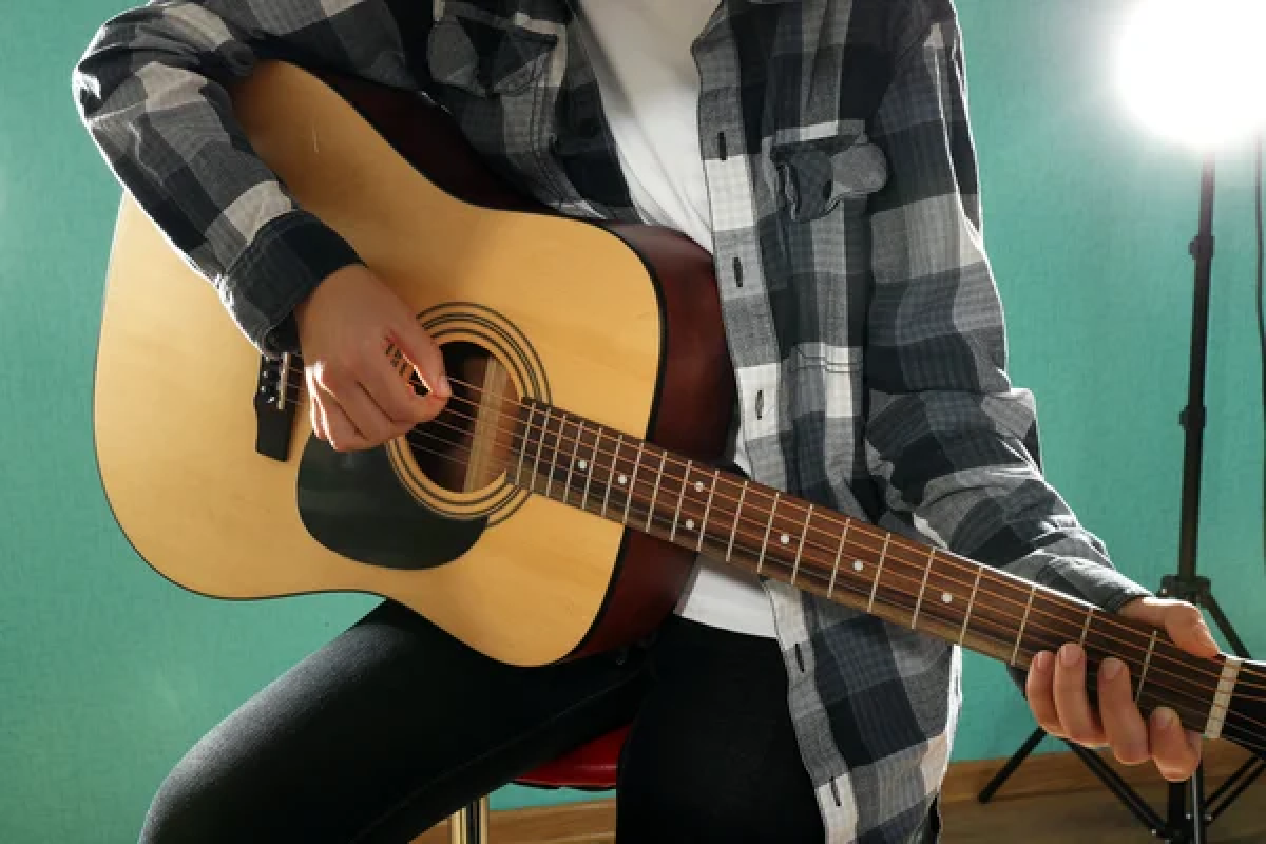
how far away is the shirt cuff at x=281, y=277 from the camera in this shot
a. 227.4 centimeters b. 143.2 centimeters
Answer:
b. 143.2 centimeters
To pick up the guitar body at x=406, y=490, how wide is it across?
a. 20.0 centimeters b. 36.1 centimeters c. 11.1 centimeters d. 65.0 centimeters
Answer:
b. 36.1 centimeters
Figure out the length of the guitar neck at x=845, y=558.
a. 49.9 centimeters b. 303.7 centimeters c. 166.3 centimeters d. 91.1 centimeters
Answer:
a. 49.9 centimeters
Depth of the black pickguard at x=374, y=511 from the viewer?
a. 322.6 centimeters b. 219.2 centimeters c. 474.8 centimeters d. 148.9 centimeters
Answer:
d. 148.9 centimeters
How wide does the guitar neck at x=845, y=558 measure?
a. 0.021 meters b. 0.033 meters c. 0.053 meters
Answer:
c. 0.053 meters
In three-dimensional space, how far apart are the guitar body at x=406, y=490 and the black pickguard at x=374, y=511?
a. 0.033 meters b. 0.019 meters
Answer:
a. 0.033 meters
